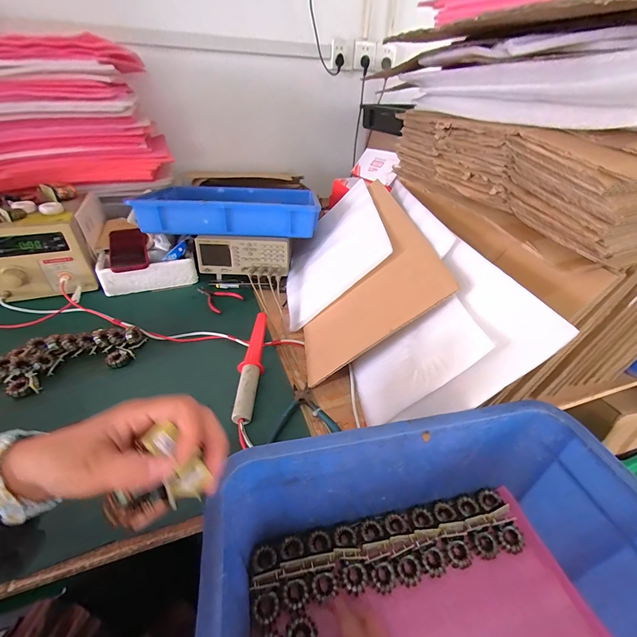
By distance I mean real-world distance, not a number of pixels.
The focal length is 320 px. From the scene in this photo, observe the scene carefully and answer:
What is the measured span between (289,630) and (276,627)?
1.5 cm

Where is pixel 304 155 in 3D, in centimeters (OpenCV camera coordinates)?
(-6.4, -77.3, 149.2)

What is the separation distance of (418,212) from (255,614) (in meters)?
0.633

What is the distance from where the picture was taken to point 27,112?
2.052 feet

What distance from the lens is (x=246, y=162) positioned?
133.7cm

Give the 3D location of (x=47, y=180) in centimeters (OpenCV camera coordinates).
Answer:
(-64.6, -32.9, 75.1)

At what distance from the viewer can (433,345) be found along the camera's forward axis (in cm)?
43.4

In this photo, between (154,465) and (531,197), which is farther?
(531,197)

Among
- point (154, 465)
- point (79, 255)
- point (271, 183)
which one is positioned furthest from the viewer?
point (271, 183)

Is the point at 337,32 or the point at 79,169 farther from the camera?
the point at 337,32

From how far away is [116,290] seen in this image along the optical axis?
721 millimetres

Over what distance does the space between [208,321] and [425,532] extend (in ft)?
1.833

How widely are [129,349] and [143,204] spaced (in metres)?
0.301

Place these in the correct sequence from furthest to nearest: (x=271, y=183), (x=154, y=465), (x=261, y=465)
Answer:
1. (x=271, y=183)
2. (x=261, y=465)
3. (x=154, y=465)

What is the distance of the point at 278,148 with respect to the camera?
1361 millimetres

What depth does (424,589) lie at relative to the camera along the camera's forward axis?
37.9 centimetres

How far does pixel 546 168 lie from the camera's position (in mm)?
360

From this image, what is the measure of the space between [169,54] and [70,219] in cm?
47.9

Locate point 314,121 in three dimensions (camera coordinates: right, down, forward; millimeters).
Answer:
(-16, -834, 1336)

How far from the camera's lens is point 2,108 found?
0.600 metres

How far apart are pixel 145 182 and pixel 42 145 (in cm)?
21.0

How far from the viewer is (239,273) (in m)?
0.745

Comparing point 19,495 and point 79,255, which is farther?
point 79,255
